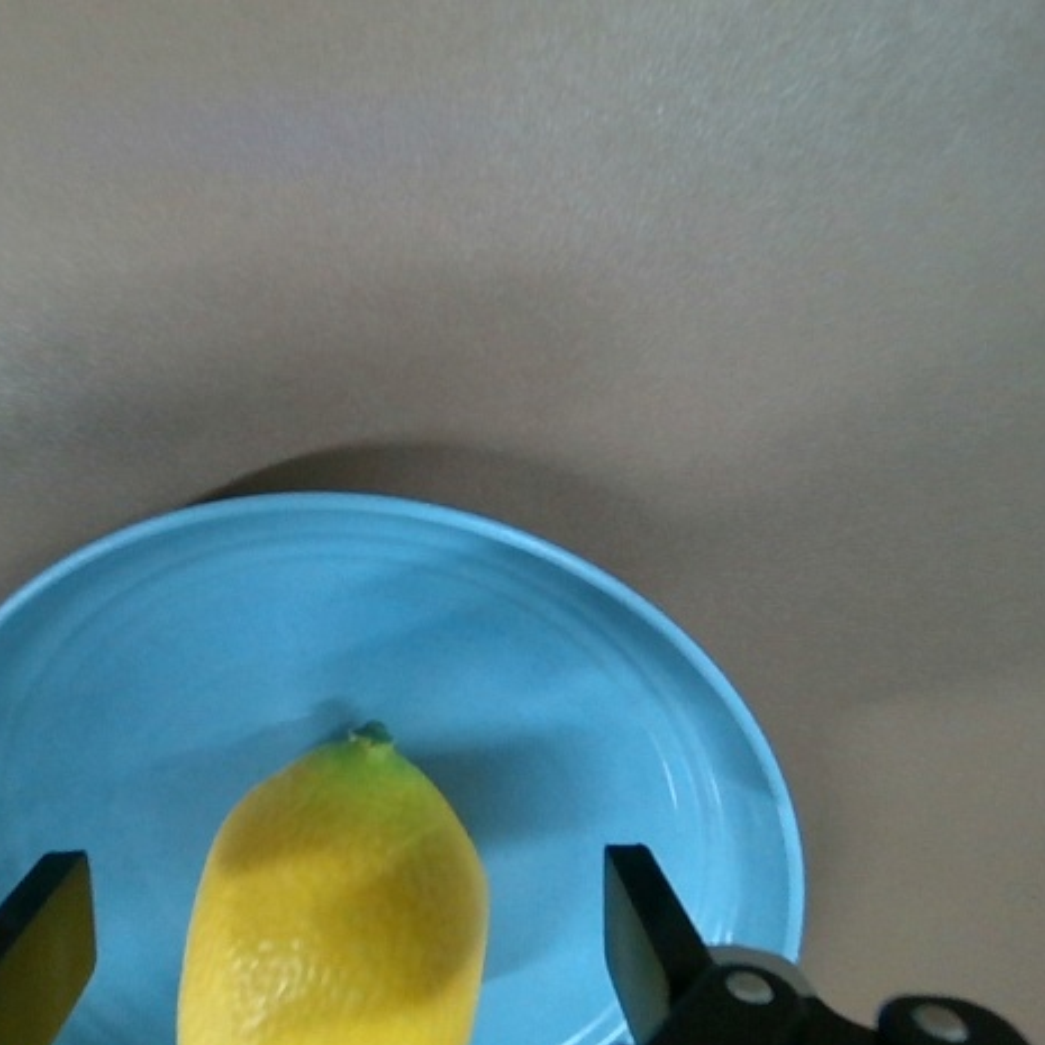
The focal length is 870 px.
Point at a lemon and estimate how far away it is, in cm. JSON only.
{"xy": [340, 911], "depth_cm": 15.8}
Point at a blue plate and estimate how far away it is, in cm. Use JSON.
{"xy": [210, 641], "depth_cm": 19.6}
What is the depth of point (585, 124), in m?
0.17
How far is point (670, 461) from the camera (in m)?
0.18
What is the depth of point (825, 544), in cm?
18.8
